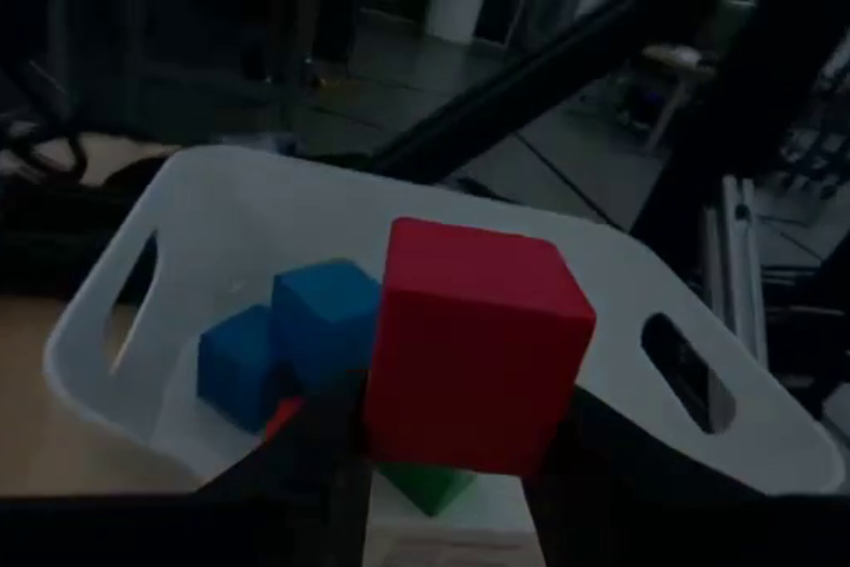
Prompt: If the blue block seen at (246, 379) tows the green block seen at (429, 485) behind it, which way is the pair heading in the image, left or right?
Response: Left.

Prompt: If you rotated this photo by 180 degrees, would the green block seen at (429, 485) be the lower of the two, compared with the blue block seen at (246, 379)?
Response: No.

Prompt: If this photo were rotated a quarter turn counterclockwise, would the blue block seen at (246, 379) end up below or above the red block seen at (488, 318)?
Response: Below.

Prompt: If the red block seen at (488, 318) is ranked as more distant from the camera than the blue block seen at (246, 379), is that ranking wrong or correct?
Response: Wrong.

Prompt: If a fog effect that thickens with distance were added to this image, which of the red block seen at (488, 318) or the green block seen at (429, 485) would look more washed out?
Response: The green block.

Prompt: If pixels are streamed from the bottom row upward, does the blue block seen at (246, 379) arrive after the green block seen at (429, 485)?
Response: Yes.

